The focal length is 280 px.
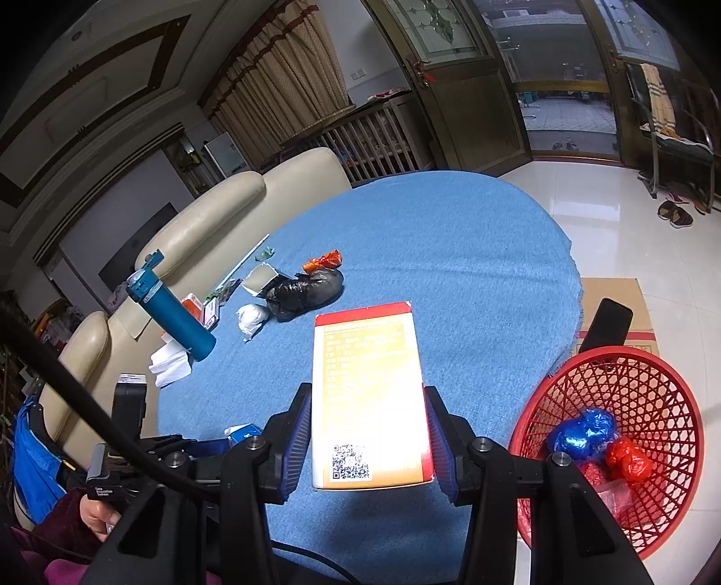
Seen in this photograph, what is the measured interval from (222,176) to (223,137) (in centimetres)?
68.7

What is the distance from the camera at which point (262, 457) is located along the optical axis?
72 mm

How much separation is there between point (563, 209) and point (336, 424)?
1.759 meters

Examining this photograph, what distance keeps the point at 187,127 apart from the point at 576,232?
17.000 feet

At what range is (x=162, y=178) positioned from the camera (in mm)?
2992

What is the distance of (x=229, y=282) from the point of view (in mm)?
675

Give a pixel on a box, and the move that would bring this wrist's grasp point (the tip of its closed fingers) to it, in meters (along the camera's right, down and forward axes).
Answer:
(371, 396), offset (0.002, -0.005, -0.020)

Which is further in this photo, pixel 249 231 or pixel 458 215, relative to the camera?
pixel 249 231

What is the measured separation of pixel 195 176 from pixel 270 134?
147.3cm

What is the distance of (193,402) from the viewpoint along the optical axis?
0.397 metres

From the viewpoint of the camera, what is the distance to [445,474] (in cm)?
7.7

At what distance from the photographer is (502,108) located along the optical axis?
1.478 metres

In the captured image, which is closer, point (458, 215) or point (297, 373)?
point (297, 373)

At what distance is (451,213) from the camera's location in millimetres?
454

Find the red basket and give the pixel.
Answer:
(631, 383)

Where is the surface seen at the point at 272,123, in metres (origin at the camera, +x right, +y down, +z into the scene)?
(-1.221, -2.587, 2.892)

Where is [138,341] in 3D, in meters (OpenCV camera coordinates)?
(-0.681, 0.071, 0.628)

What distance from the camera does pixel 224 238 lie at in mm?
792

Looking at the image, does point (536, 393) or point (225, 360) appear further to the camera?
point (225, 360)
